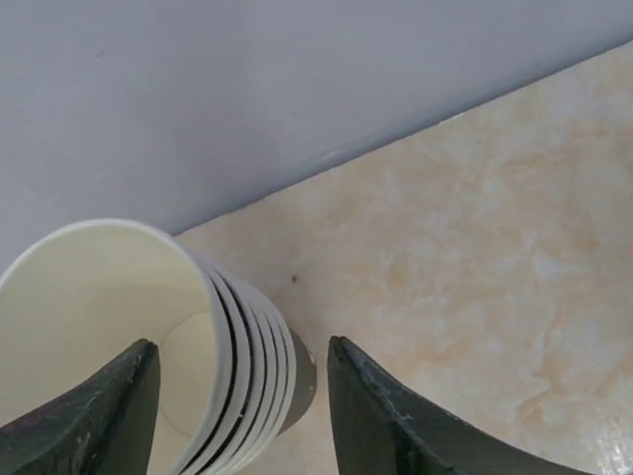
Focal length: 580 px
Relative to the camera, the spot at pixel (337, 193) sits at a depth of 37.2cm.
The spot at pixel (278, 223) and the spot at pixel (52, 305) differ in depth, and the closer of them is the spot at pixel (52, 305).
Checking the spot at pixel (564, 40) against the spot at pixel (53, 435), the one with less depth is the spot at pixel (53, 435).
